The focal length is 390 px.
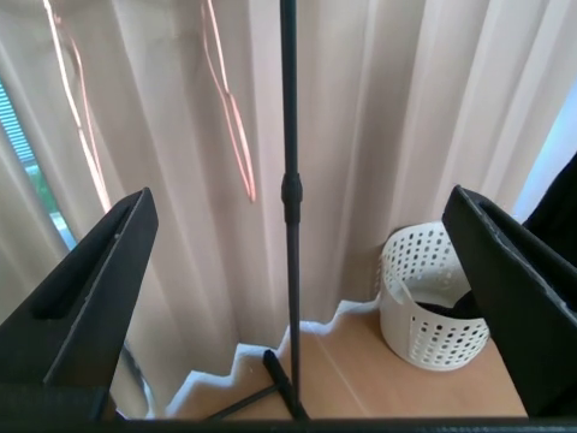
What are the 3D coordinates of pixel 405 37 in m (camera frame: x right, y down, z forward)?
(0.241, -0.369, 0.819)

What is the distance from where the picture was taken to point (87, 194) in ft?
2.24

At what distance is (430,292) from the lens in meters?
1.48

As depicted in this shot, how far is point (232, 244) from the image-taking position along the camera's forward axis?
1.00 meters

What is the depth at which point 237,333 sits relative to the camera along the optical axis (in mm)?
1260

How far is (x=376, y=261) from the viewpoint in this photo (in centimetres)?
131.3

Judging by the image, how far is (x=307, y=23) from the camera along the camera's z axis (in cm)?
73.7

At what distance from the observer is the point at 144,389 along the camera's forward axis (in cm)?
108.5

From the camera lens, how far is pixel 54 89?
0.58 metres

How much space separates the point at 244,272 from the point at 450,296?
82.1 centimetres

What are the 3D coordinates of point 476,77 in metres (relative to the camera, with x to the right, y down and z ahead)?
(0.465, -0.344, 0.988)

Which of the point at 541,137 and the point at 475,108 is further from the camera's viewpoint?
the point at 541,137

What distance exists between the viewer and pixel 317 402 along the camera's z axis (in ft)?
3.98

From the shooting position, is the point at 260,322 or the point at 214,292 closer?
the point at 214,292

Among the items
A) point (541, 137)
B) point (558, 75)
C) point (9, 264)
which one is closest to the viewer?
point (9, 264)

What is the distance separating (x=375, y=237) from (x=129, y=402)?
2.797ft

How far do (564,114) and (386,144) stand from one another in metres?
0.66

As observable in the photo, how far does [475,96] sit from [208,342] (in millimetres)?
976

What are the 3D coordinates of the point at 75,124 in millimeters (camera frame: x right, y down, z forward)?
(-348, -150, 626)

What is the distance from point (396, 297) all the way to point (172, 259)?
64.1cm

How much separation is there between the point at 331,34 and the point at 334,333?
3.301ft

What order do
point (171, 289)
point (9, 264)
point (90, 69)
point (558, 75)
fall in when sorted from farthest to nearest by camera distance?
point (558, 75)
point (171, 289)
point (9, 264)
point (90, 69)

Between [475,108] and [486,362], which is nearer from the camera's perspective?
[475,108]
